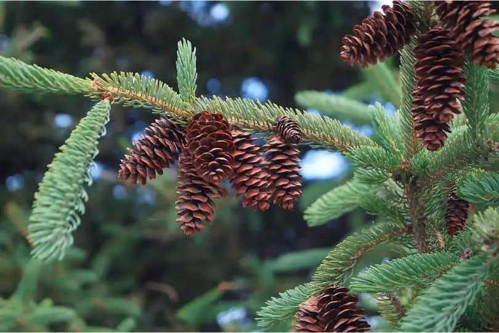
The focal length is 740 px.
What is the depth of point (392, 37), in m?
0.404
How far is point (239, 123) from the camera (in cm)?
44.2
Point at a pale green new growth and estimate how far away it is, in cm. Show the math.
Pixel: (66, 187)
Opposite edges: (39, 258), (104, 100)
Span in pixels = √((104 - 39)² + (258 - 100)²) = 171 px
Actual span ≈ 8.1 cm
Depth = focal length × actual span / span in pixels = 740 × 8.1 / 171 = 35.1 cm
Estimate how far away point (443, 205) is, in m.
0.465
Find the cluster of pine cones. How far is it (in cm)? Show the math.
Pixel: (218, 165)
Opposite edges: (123, 159), (299, 169)
Span in pixels = √((299 - 123)² + (169 - 159)²) = 176 px
Actual span ≈ 9.9 cm
Depth = focal length × actual span / span in pixels = 740 × 9.9 / 176 = 41.6 cm
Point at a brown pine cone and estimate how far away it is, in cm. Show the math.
Pixel: (440, 73)
Opposite edges: (434, 26), (446, 121)
Span in pixels = √((446 - 434)² + (121 - 26)²) = 96 px
Actual span ≈ 5.0 cm
Depth = focal length × actual span / span in pixels = 740 × 5.0 / 96 = 38.5 cm
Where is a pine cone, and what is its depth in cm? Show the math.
Pixel: (194, 197)
Opposite edges: (186, 149), (198, 232)
Span in pixels = √((198 - 186)² + (232 - 149)²) = 84 px
Actual span ≈ 4.7 cm
Depth = focal length × actual span / span in pixels = 740 × 4.7 / 84 = 41.4 cm
